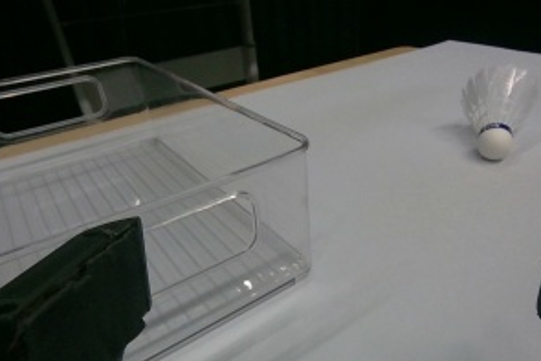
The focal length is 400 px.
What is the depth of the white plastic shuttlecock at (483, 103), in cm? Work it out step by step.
Physical span ≈ 5.4 cm
Edges: (463, 94), (521, 121)
Apparent span = sqrt((521 - 463)^2 + (121 - 94)^2) = 64 px
Distance from the camera = focal length * physical span / apparent span = 400 * 5.4 / 64 = 33.8 cm
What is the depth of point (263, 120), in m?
0.203
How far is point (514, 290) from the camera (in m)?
0.205
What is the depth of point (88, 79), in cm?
33.3
